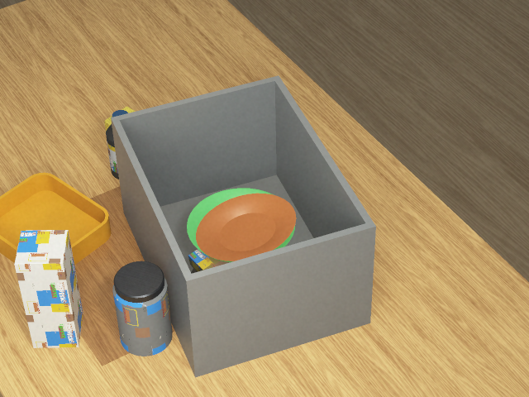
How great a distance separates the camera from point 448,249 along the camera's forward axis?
2.127 meters

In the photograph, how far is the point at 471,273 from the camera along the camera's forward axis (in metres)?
2.084

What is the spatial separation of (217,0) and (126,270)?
957 mm

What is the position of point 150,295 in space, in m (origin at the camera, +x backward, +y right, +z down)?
(-1.875, -0.172, 0.147)

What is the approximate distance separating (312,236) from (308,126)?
8.66 inches

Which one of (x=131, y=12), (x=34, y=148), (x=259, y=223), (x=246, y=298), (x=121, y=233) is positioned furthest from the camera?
(x=131, y=12)

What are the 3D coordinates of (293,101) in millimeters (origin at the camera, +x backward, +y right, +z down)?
(-2079, 48, -163)

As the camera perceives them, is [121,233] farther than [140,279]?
Yes

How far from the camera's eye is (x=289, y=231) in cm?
198.3

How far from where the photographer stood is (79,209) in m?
2.213

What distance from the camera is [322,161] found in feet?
6.511

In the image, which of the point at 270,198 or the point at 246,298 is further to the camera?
the point at 270,198

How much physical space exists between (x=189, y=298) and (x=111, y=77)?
81.7 centimetres

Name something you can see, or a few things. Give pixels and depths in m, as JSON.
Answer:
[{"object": "box", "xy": [50, 288], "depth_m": 1.887}, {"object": "tray", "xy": [51, 212], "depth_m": 2.209}]

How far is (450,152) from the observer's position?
144.35 inches

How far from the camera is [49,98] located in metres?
2.454

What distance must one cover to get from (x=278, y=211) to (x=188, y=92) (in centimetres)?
51.1

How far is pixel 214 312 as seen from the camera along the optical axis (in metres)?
1.850
